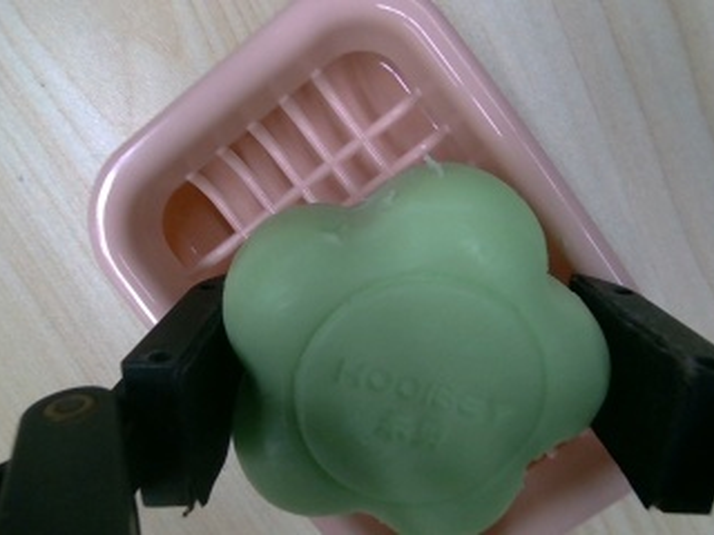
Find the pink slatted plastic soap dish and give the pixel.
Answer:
[255,123]

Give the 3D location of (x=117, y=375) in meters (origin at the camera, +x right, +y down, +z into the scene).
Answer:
(-0.068, 0.031, 0.136)

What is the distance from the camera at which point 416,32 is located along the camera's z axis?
0.290 ft

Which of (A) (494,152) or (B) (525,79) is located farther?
(B) (525,79)

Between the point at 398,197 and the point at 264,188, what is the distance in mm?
61

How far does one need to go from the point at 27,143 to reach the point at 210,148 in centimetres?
6.5

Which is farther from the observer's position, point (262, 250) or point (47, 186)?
point (47, 186)

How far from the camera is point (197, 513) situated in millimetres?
143

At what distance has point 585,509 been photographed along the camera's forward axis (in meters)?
0.105

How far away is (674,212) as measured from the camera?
12.4 centimetres

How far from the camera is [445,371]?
0.216 ft

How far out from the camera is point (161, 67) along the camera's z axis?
122 mm

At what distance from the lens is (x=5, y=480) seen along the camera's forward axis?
2.08 inches

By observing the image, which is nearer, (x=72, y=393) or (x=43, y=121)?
(x=72, y=393)

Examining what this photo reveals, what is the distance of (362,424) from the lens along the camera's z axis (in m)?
0.068

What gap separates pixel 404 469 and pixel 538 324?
28 mm

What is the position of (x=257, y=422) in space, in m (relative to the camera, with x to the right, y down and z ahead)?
(-0.015, 0.023, 0.073)

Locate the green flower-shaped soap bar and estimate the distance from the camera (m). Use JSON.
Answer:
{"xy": [411, 360], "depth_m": 0.066}

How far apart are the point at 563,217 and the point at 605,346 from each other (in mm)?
30
